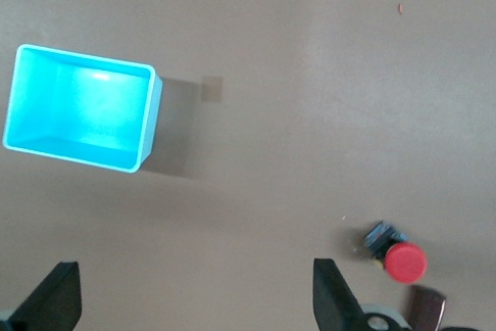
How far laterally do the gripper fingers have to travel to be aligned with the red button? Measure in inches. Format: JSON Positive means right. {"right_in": 7}
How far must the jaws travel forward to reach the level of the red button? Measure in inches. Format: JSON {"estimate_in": 8}
